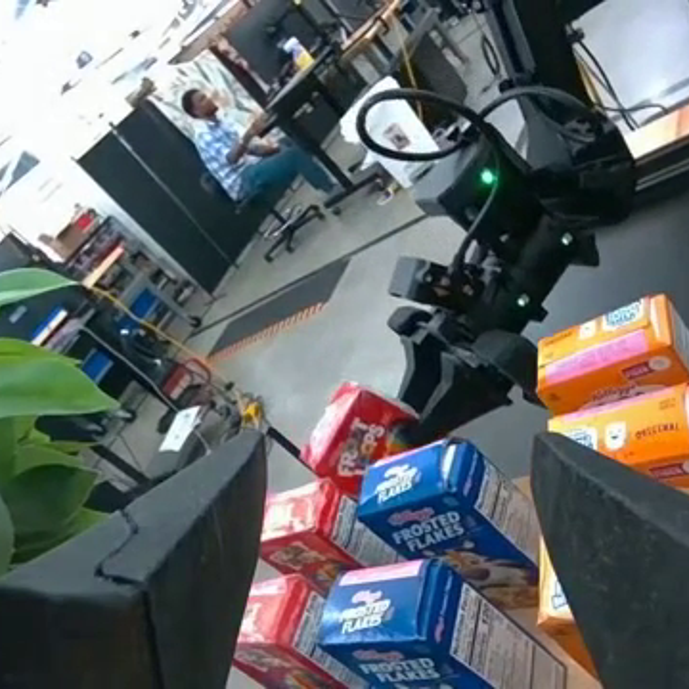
What forward distance along the gripper's axis separates the fingertips from the red box at [349, 443]? Answer in a sentence.
In the gripper's forward direction, the gap from the tips to the red box at [349, 443] measures 305 millimetres.

How far from the tips of my gripper is the orange box at [665, 431]? Answer in a sentence.
From the fingertips, the distance to the orange box at [665, 431] comes to 193 millimetres.

What lateral correction lines the TCP up with the red box at [349, 443]? Answer in a sentence.
The lateral move that lines the hand up with the red box at [349, 443] is 8 millimetres left.

